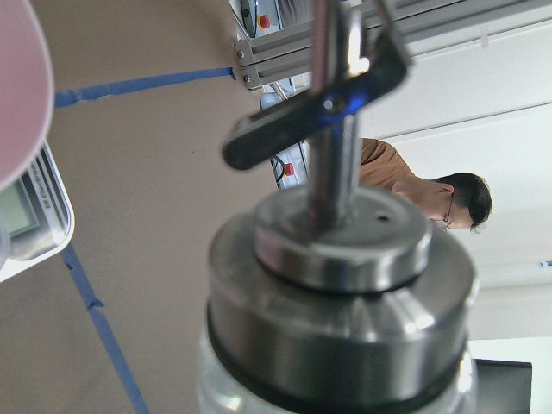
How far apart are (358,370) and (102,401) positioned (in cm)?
20.7

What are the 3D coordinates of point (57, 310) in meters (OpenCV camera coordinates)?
(-0.128, 0.062, 0.233)

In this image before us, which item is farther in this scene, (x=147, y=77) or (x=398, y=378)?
(x=147, y=77)

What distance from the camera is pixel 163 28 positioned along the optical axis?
39.2 cm

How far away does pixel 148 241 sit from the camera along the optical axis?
1.050 feet

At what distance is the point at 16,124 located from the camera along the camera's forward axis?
0.102 meters

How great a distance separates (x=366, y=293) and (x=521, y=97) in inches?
96.09

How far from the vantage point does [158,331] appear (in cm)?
31.4

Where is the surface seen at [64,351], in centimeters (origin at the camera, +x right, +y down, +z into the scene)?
(-12.4, 8.5, 23.3)

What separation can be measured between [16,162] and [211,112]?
38.0 cm

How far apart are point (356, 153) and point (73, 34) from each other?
0.247 meters

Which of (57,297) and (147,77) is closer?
(57,297)

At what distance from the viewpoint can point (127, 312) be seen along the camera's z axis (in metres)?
0.285

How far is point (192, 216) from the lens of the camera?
1.268 ft

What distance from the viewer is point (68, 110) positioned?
265 mm

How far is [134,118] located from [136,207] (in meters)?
0.075

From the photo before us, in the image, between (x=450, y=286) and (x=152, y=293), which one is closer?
(x=450, y=286)

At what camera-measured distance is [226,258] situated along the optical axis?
146mm

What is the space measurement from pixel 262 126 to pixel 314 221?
0.127 feet

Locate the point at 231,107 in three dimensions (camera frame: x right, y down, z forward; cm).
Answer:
(-5.9, -12.7, 51.5)

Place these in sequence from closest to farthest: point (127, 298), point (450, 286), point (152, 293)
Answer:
1. point (450, 286)
2. point (127, 298)
3. point (152, 293)

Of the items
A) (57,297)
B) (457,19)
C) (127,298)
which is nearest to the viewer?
(57,297)

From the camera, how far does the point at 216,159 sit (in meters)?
0.454
